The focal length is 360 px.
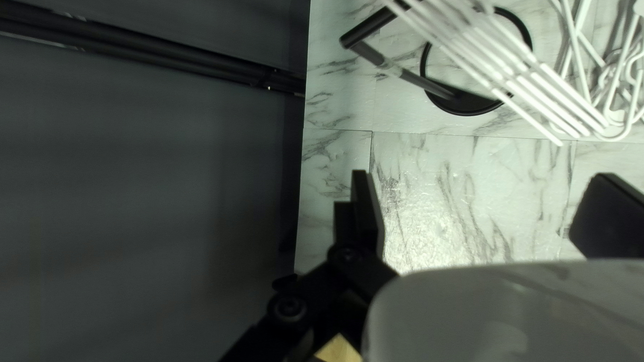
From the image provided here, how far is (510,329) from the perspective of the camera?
0.227 ft

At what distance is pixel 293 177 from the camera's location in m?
0.91

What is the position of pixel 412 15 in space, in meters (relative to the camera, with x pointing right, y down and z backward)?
(0.063, -0.124, -0.261)

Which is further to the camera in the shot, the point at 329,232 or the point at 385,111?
the point at 329,232

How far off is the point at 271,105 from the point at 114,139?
0.35 metres

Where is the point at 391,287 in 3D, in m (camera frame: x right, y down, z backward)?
(0.015, 0.021, -0.081)

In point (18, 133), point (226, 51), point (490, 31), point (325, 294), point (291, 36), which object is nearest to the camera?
point (325, 294)

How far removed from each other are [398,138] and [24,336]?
0.61m

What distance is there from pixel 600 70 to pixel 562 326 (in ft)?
1.77

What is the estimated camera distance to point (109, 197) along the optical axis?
56.5 centimetres

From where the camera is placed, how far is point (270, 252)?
86.5 centimetres

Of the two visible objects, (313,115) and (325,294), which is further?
(313,115)

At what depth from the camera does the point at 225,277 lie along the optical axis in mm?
760

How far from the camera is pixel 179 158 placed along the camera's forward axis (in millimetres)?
654

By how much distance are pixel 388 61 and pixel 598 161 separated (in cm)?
33.7

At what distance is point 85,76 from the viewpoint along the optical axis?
1.719 ft

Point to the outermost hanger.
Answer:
[542,128]

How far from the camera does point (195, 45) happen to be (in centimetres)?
64.4
